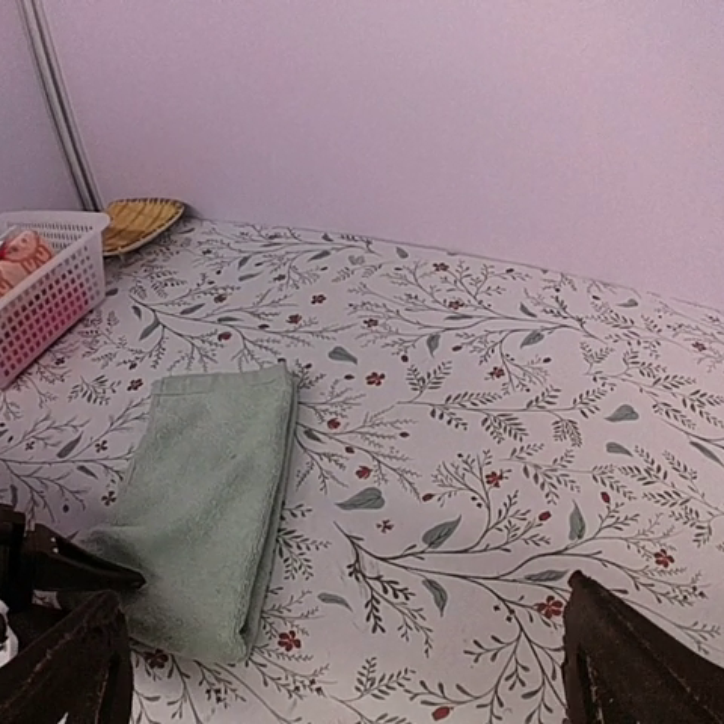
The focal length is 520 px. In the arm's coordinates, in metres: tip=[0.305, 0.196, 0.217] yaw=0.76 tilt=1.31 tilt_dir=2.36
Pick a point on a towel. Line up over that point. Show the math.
Towel: pixel (210, 489)
Going straight down, the gripper lands: below the image
Offset right in the image: about -0.123 m
Offset up in the image: about 0.181 m
Image right, in the arm's axes = (cos(yaw), sin(yaw)) = (cos(0.76), sin(0.76)) = (0.725, 0.689)
Image up, in the arm's axes = (-sin(yaw), cos(yaw)) = (-0.689, 0.725)
Move = offset right * image right + offset up * image up = -0.123 * (0.725, 0.689) + 0.181 * (-0.689, 0.725) = (-0.214, 0.046) m
Target = tip + move = (0.305, 0.196) + (-0.214, 0.046) = (0.091, 0.242) m
Distance to move = sqrt((-0.214)^2 + 0.046^2) = 0.219 m
Already lined up (within 0.02 m)? 0.219 >= 0.02, so no
